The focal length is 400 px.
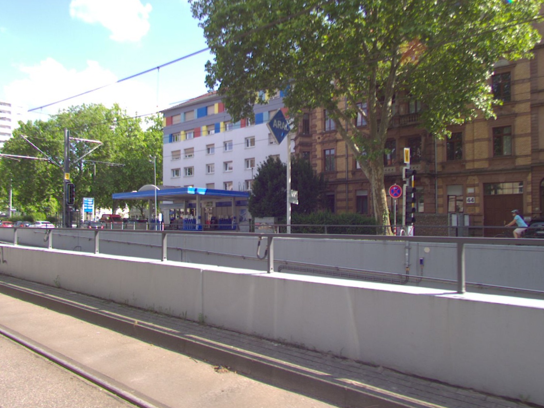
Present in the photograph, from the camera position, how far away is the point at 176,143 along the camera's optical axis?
63.2m

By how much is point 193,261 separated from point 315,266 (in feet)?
20.0

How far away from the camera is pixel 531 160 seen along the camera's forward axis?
26781mm

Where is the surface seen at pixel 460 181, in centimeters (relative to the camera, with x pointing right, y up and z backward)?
(1332, 152, -2936)

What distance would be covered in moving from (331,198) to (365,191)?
3104 mm

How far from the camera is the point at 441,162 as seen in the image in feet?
98.8

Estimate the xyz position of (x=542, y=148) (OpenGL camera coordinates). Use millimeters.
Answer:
(17039, 3379, -26447)

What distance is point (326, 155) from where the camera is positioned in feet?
119

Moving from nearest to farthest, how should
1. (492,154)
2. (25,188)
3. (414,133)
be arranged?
(492,154) < (414,133) < (25,188)

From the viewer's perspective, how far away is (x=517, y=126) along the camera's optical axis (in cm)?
2733

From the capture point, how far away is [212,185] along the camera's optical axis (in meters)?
58.3

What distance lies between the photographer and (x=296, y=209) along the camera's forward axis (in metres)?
31.4

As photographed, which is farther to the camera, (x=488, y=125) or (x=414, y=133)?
(x=414, y=133)

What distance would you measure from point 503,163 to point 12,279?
28756 mm

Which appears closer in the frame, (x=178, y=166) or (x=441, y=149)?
(x=441, y=149)

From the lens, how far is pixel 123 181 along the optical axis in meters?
68.3

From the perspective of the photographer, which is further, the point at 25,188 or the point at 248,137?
the point at 25,188

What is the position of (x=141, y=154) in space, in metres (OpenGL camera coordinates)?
(-24.02, 8.88, -72.72)

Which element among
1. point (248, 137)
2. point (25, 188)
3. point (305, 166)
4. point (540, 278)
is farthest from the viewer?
point (25, 188)

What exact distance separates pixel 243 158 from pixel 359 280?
142 ft

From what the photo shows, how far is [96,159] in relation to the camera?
69.9m

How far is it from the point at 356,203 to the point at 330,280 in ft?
73.6

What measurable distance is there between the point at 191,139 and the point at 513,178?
4514 cm
